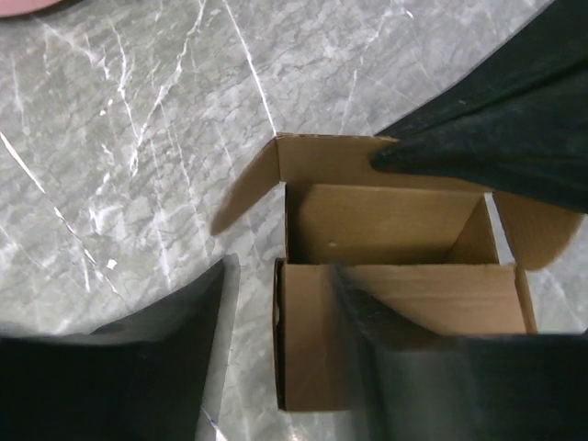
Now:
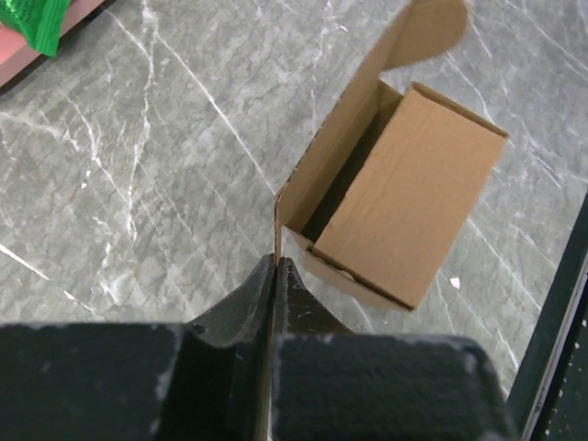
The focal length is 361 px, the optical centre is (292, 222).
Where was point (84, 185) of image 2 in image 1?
[102, 112]
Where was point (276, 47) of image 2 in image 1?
[331, 19]
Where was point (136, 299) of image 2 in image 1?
[117, 234]
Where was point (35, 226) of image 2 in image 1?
[47, 140]
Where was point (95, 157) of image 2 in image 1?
[121, 89]
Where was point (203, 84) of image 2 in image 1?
[245, 42]
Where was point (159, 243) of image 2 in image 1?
[155, 186]
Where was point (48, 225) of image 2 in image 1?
[59, 142]
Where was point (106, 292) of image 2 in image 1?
[91, 219]
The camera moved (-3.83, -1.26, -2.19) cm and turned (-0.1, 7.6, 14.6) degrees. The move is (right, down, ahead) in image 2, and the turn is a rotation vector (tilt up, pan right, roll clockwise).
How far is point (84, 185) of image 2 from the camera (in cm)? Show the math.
Same point in image 1: (102, 112)
Lens distortion: small
Corrected for the turn = (102, 112) rotated by (0.1, -7.6, -14.6) degrees = (12, 164)
Shift in x = 12 - 84 = -72 px
Pixels from centre = 12 - 292 = -280 px
Depth = (focal length * move right - pixels from centre * move ahead) / shift = (361 * (-3.83) - (-280) * (-2.19)) / (-72) = (-1382.63 - 613.2) / (-72) = -1995.83 / (-72) = 27.7 cm
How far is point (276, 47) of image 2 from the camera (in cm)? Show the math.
Same point in image 1: (331, 19)
Lens distortion: small
Corrected for the turn = (331, 19) rotated by (0.1, -7.6, -14.6) degrees = (231, 20)
Shift in x = 231 - 276 = -45 px
Pixels from centre = 231 - 292 = -61 px
Depth = (focal length * move right - pixels from centre * move ahead) / shift = (361 * (-3.83) - (-61) * (-2.19)) / (-45) = (-1382.63 - 133.59) / (-45) = -1516.22 / (-45) = 33.7 cm
